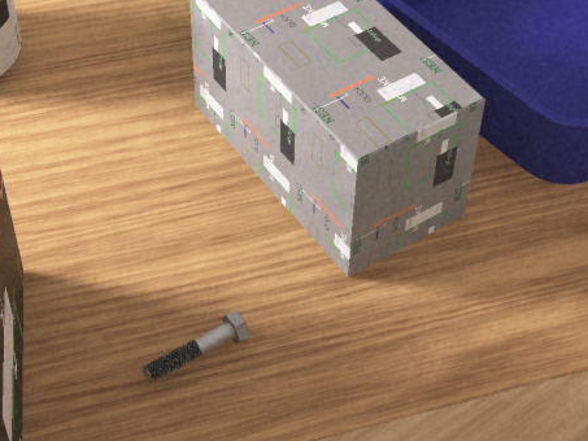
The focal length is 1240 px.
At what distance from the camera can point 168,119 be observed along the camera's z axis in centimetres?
61.6

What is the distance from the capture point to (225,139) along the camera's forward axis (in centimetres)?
60.8

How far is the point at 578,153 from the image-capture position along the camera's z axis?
577 millimetres

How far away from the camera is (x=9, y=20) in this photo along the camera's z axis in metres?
0.617

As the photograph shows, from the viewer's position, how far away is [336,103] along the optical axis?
517 millimetres

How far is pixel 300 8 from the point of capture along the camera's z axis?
557 mm

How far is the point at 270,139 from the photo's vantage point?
1.840 ft
